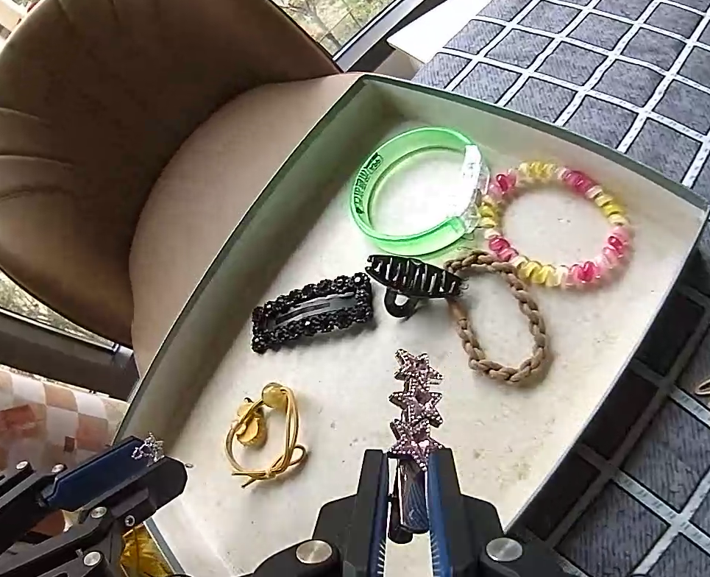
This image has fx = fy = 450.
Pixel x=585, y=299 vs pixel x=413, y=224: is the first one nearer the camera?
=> Yes.
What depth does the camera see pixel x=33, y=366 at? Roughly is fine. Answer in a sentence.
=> Pixel x=33, y=366 lies at roughly 80 cm from the camera.
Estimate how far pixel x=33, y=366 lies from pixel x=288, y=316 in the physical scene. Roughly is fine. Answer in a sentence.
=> Taking depth into account, pixel x=288, y=316 and pixel x=33, y=366 are 88 cm apart.
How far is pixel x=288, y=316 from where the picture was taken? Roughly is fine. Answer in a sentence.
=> Measured from the camera, pixel x=288, y=316 is 25 cm away.
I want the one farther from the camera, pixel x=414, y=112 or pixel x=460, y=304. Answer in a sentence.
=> Measured from the camera, the farther of pixel x=414, y=112 and pixel x=460, y=304 is pixel x=414, y=112.
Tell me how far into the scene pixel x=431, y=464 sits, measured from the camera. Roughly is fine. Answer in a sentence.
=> As far as I can tell, pixel x=431, y=464 is 11 cm from the camera.
